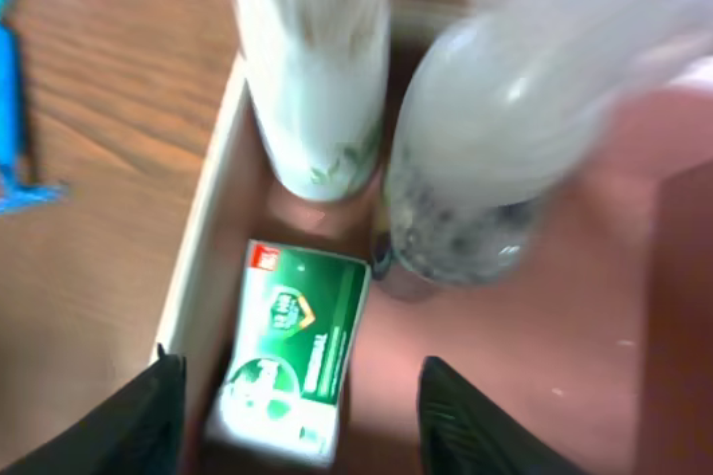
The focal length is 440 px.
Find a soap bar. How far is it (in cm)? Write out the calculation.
Location: (273, 416)
Edge pixels: (235, 340), (346, 365)
Span in the image = sqrt((346 - 235)^2 + (365 - 340)^2) = 114 px
Real span ≈ 4.8 cm
Distance = focal length * real span / span in the image = 440 * 4.8 / 114 = 18.5 cm
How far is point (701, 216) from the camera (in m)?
0.18
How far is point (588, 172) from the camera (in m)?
0.22
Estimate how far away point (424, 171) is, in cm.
10.8
